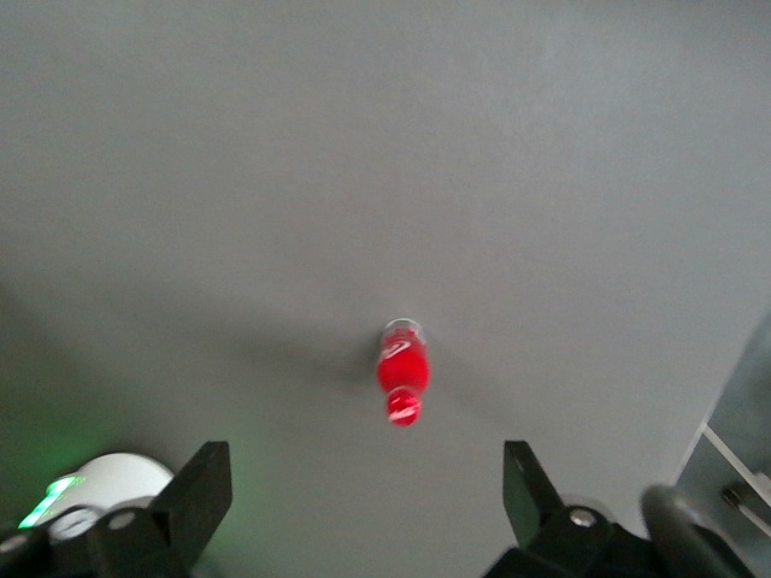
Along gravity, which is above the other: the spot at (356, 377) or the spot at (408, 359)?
Of the spot at (356, 377) and the spot at (408, 359), the spot at (408, 359) is higher.

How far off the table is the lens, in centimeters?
The camera is 52.8cm above the table.

